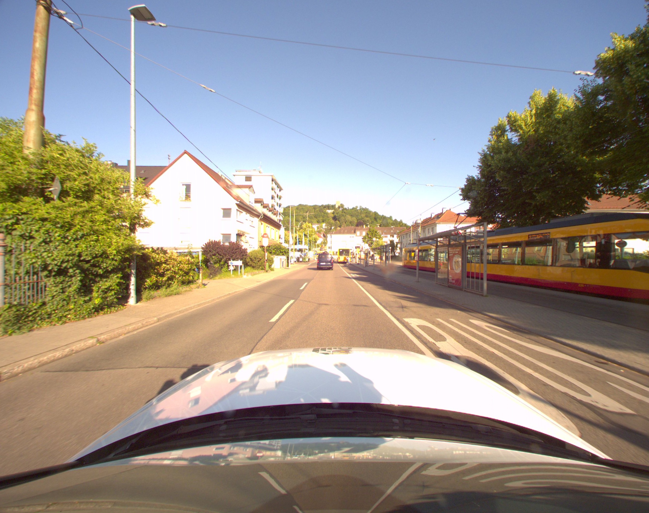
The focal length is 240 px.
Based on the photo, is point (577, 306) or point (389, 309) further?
point (577, 306)

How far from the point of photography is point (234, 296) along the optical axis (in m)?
10.1

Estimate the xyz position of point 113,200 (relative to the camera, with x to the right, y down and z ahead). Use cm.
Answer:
(-554, -138, 624)

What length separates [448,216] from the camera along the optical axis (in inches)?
2529

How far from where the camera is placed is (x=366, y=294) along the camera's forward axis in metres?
9.93

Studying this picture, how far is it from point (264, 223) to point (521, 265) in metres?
32.8

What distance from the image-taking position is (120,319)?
5.80 metres

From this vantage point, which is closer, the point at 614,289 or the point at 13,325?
the point at 13,325

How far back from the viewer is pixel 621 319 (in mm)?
6120

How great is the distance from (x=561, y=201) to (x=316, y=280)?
17462 millimetres

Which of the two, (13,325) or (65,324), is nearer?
(13,325)

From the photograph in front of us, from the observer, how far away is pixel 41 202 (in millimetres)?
5351

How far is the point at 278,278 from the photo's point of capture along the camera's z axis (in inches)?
724

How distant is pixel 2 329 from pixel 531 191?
26.9 metres

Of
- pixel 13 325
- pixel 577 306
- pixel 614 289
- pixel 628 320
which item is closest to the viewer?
pixel 13 325

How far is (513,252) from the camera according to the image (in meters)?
17.1

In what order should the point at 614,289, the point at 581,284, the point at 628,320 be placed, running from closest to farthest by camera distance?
the point at 628,320 < the point at 614,289 < the point at 581,284

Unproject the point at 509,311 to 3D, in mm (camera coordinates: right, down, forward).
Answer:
(4918, 1514, 6634)

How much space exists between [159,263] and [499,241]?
693 inches

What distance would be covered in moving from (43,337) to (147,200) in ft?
14.5

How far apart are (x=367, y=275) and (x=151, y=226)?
16357 mm

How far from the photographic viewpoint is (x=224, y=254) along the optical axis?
1844 cm

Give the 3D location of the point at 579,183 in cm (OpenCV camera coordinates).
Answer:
(1639, -458, 1590)
